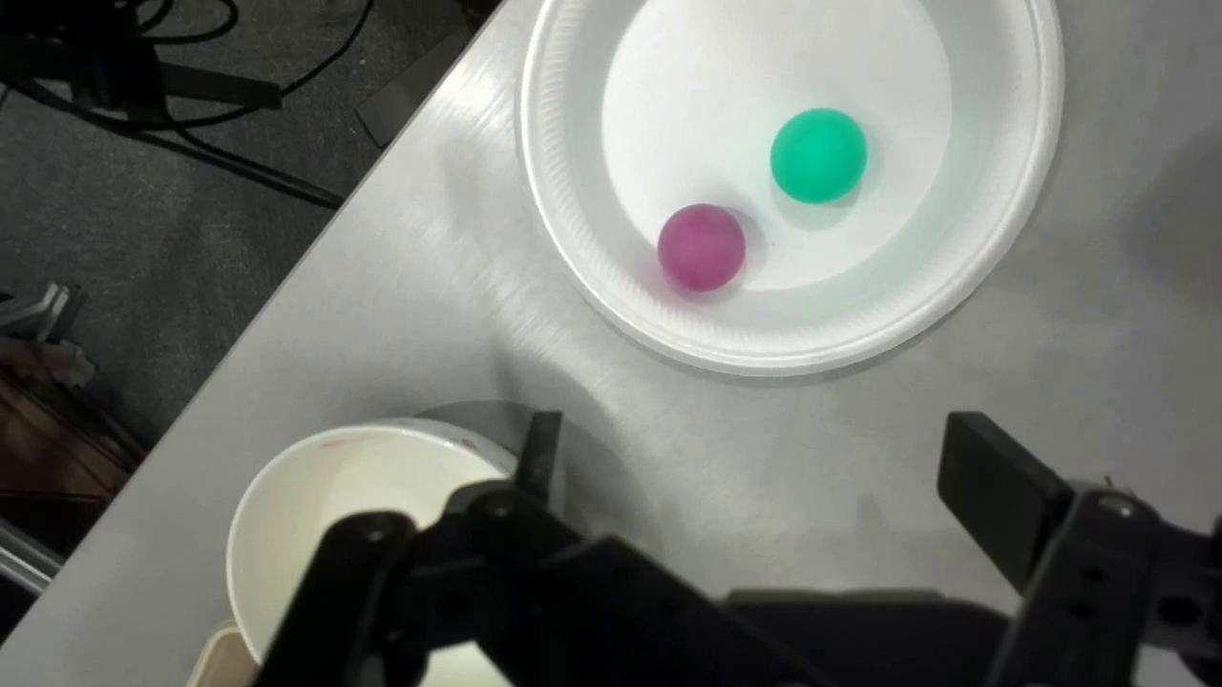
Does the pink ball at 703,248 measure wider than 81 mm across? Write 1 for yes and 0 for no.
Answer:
0
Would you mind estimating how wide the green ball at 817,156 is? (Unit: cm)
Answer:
3.9 cm
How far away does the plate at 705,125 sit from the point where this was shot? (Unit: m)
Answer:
0.324 m
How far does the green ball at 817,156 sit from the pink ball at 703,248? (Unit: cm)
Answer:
6.0 cm
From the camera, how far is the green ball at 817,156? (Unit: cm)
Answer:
29.1 cm
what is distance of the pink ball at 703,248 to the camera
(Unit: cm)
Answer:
31.0 cm
